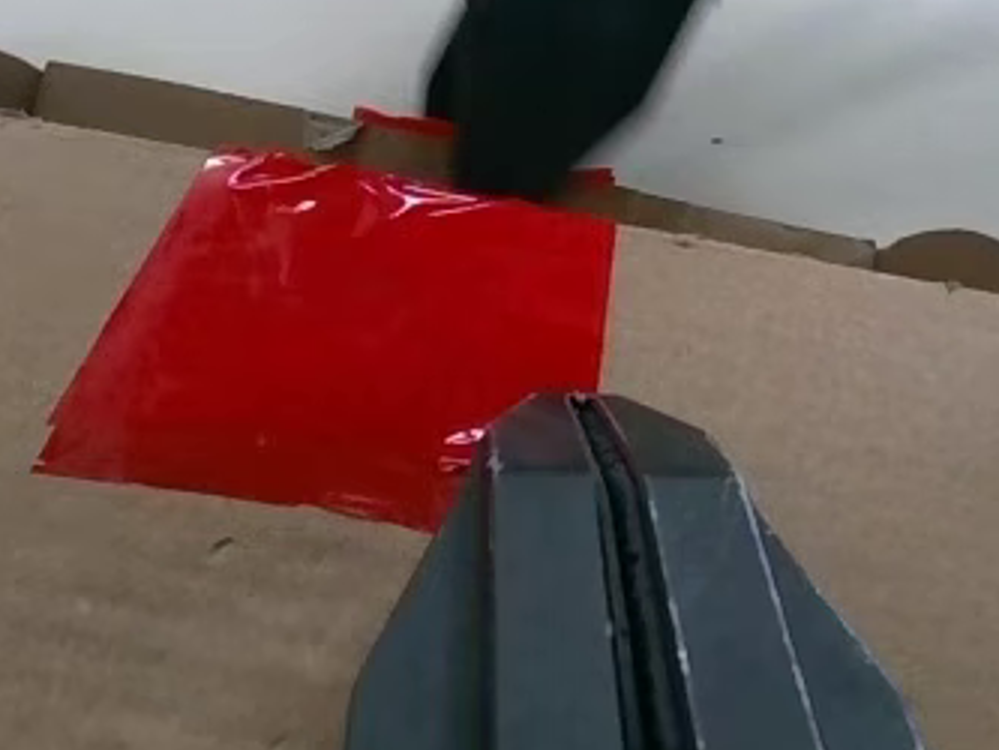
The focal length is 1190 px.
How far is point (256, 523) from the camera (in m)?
0.099
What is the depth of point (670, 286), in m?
0.124
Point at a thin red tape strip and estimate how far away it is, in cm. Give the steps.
Location: (319, 340)
Edge pixels: (118, 306), (598, 377)
Span in pixels = √((598 − 118)² + (377 − 306)²) = 485 px
Physical span ≈ 4.7 cm
Depth = focal length × physical span ÷ span in pixels = 1190 × 4.7 ÷ 485 = 11.5 cm
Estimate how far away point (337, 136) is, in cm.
18.1
